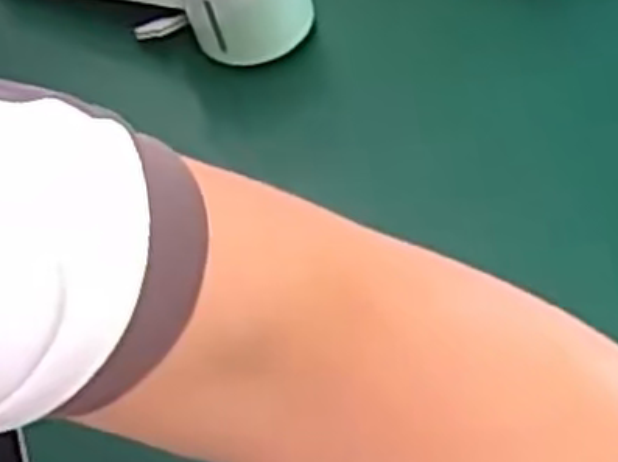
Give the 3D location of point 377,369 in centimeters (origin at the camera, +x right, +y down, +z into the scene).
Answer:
(1.9, 3.8, 30.4)

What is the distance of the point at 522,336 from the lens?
11.94 inches

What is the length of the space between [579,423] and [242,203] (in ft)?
0.367

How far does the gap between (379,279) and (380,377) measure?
2.7cm

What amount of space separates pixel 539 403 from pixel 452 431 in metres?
0.025

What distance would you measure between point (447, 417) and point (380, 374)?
22mm

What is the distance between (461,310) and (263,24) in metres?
0.273

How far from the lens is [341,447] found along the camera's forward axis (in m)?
0.312

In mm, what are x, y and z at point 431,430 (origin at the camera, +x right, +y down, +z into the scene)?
(34, 55, 305)

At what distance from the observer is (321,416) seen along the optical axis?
310 millimetres

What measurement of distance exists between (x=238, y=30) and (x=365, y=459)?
0.284 meters

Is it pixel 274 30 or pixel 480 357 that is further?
pixel 274 30

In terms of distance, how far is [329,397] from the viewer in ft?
1.011

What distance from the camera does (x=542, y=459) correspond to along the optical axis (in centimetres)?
29.9

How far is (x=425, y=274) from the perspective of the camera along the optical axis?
12.27 inches

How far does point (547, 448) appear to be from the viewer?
0.298 meters

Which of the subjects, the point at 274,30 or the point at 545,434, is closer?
the point at 545,434

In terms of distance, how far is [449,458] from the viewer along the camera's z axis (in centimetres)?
30.6

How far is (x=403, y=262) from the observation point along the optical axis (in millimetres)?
314

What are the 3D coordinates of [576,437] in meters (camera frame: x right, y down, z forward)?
(0.073, 0.056, 0.296)
